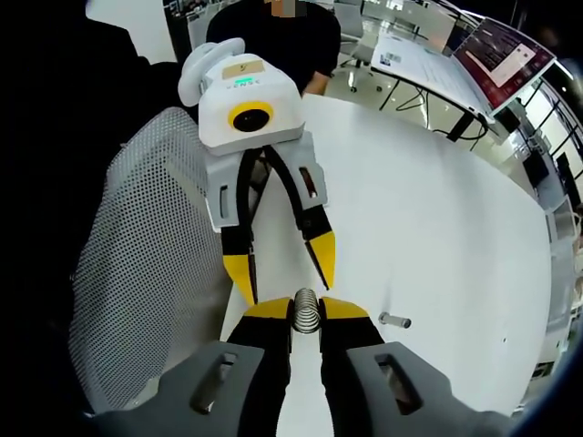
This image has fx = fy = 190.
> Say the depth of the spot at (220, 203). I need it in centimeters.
13.4 centimeters
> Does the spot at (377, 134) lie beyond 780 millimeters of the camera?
Nope
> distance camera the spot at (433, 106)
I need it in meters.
1.780 meters
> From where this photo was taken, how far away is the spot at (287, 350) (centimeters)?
6.3 centimeters
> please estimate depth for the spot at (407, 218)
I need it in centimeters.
26.6 centimeters
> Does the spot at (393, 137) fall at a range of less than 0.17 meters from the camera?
Nope
